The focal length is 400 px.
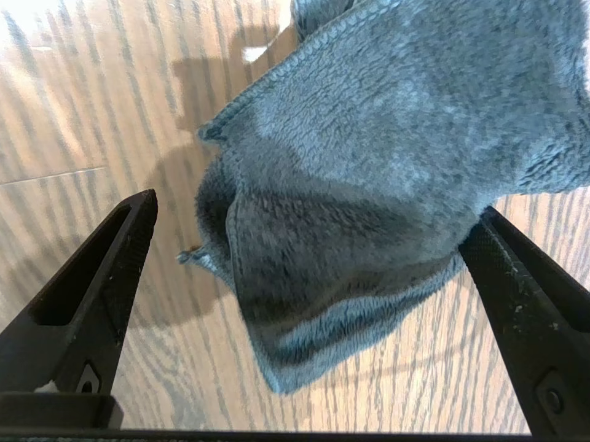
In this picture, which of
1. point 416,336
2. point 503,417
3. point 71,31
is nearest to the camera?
point 71,31

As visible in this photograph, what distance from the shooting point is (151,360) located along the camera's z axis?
7.69 inches

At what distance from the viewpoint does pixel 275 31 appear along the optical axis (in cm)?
13.0

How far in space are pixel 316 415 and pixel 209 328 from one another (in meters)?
0.089

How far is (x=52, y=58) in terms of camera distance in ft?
0.416

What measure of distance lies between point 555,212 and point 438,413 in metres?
0.134

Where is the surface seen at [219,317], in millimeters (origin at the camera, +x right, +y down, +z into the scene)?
(-37, 45, 185)

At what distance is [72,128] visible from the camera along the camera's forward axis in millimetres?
138

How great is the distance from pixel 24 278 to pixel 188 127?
102 millimetres

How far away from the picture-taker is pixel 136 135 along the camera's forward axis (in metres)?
0.142

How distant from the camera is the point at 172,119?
14.0 cm

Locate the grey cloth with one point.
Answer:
(372, 183)

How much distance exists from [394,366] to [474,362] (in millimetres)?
44

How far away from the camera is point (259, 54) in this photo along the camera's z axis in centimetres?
13.2

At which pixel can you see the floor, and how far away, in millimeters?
[2, 122], 135 millimeters

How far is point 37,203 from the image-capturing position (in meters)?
0.150

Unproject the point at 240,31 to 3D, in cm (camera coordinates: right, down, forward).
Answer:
(-1.8, -6.3, 12.9)

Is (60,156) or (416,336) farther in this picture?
(416,336)

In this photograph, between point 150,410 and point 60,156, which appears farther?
point 150,410
